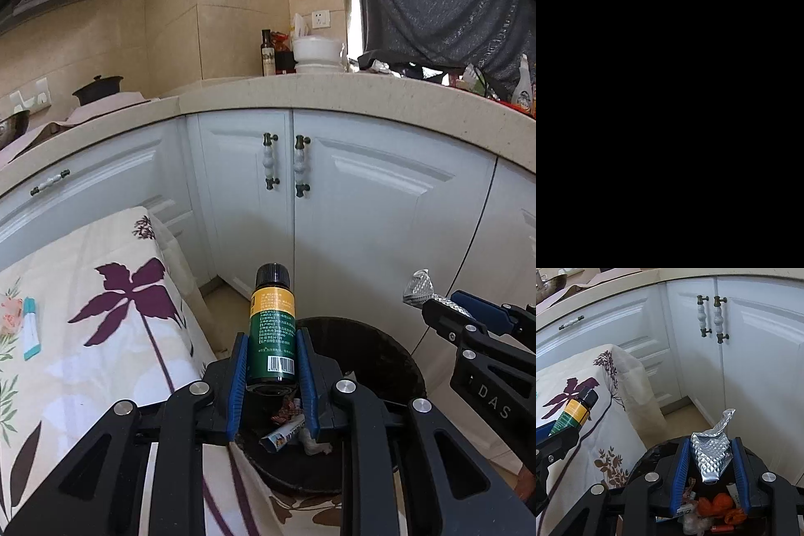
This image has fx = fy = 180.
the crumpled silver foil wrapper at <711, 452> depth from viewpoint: 11 cm.
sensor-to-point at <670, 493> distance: 7 cm.
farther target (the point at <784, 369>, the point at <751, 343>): The point at <751, 343>.
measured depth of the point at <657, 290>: 66 cm.
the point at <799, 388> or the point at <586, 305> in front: The point at <799, 388>.
